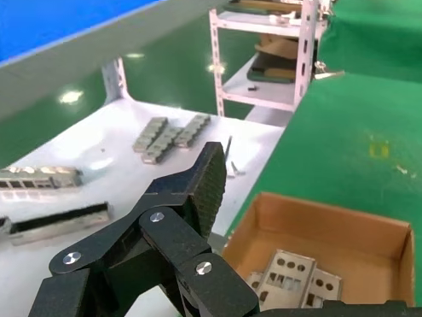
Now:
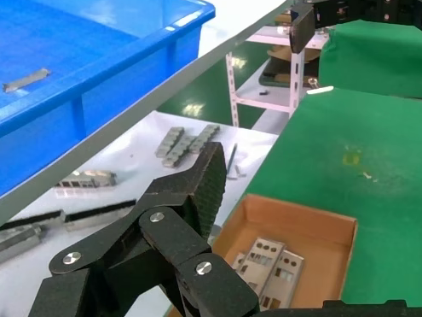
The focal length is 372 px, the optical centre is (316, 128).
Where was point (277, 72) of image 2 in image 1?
[267, 66]
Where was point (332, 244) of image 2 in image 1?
[376, 257]
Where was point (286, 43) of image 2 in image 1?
[281, 31]
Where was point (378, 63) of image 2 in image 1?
[383, 54]
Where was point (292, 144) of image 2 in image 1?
[305, 135]
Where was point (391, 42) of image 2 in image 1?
[398, 30]
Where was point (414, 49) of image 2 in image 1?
out of view
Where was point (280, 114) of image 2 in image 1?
[271, 110]
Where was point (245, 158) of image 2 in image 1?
[243, 153]
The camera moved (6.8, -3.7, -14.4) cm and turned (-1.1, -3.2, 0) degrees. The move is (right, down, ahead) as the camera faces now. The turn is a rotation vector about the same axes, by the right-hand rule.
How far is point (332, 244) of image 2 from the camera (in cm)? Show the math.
In image 1: (376, 257)
Lens distortion: small
With the camera's turn undone = (376, 257) rotated by (1.1, 3.2, 0) degrees = (397, 250)
Shift in x = 397 − 332 = 65 px
Pixels from centre = 397 − 316 = 81 px
Depth = (focal length × move right − pixels from centre × move ahead) ÷ shift = (372 × 6.8 − 81 × (-14.4)) ÷ 65 = (2529.6 − (-1166.4)) ÷ 65 = 3696 ÷ 65 = 56.9 cm
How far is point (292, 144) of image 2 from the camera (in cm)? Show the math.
In image 1: (305, 135)
Lens distortion: small
With the camera's turn undone = (305, 135) rotated by (1.1, 3.2, 0) degrees = (326, 128)
Shift in x = 326 − 292 = 34 px
Pixels from centre = 326 − 316 = 10 px
Depth = (focal length × move right − pixels from centre × move ahead) ÷ shift = (372 × 6.8 − 10 × (-14.4)) ÷ 34 = (2529.6 − (-144)) ÷ 34 = 2673.6 ÷ 34 = 78.6 cm
